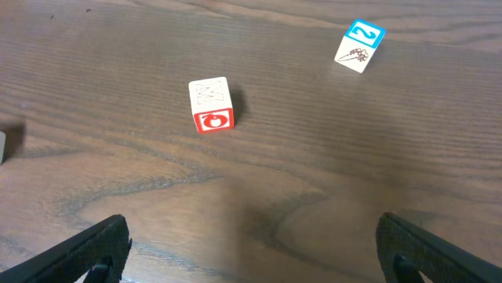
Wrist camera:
1. What's the range from the camera to the block at (365, 34) in inches?
8.8 in
2. Determine the physical width of the block at (365, 34). Report lengths in inches.
1.2 in
